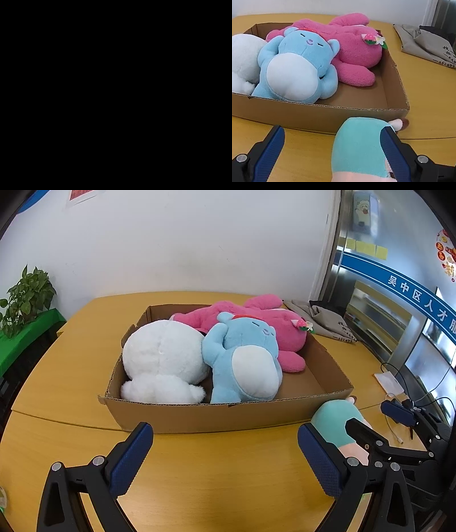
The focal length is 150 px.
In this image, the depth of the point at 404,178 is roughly 0.07 m.
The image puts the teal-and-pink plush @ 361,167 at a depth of 0.16 m.
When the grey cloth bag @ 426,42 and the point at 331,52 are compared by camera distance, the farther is the grey cloth bag @ 426,42.
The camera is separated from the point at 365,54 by 0.37 m.
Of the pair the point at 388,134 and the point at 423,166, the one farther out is the point at 388,134.
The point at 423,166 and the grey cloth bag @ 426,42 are 0.65 m apart.
